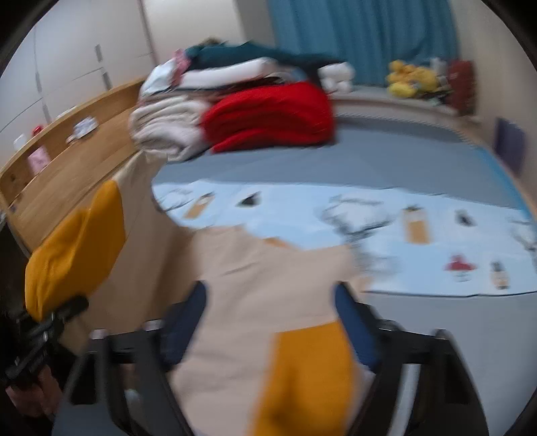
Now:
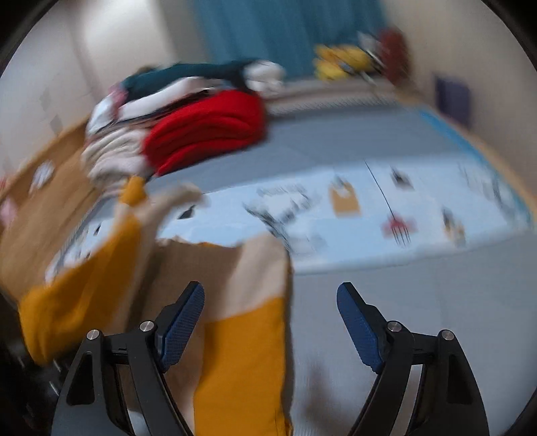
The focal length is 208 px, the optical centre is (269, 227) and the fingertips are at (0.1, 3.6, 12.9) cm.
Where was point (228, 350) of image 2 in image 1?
[301, 363]
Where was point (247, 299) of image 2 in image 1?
[325, 311]
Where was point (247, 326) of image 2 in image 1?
[322, 340]
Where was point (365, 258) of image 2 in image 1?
[431, 288]
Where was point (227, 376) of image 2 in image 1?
[298, 390]
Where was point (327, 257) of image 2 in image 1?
[398, 281]
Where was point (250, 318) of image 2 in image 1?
[326, 332]
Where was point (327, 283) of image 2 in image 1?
[398, 306]
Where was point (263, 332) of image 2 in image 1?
[339, 348]
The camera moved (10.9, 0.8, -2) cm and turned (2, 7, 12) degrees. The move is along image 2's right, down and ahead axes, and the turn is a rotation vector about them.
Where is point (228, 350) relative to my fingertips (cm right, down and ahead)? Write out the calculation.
Same point in image 1: (301, 363)
Lens distortion: too large to triangulate
Estimated depth ~ 25.2 cm
Right of the camera ~ -5.8 cm
Down from the camera ~ 17.4 cm
Offset = (right, down, depth) - fingertips = (-5.8, 17.4, 25.2) - (0.1, 3.6, 12.9) = (-5.9, 13.8, 12.3) cm
Between the fingers? no
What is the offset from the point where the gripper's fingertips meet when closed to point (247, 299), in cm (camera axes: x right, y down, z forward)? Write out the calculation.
Same point in image 1: (325, 311)
Lens distortion: too large to triangulate
Estimated depth ~ 30.9 cm
Right of the camera ~ -3.4 cm
Down from the camera ~ 11.2 cm
Offset = (right, down, depth) - fingertips = (-3.4, 11.2, 30.9) - (0.1, 3.6, 12.9) = (-3.5, 7.6, 18.0) cm
Between the fingers? no
